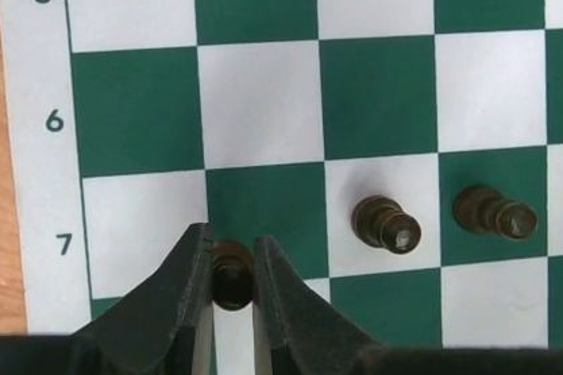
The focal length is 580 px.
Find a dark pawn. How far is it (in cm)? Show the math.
Position in the image: (489, 215)
Opposite edges: (453, 204), (538, 221)
Size in pixels = √((538 − 453)² + (221 − 204)²) = 87 px
True size ≈ 2.6 cm
Distance from the camera = focal length × true size ÷ size in pixels = 580 × 2.6 ÷ 87 = 17.3 cm
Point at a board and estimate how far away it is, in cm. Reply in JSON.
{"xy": [319, 26], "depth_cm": 17.7}
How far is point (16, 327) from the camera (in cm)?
17.7
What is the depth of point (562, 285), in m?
0.193
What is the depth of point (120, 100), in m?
0.173
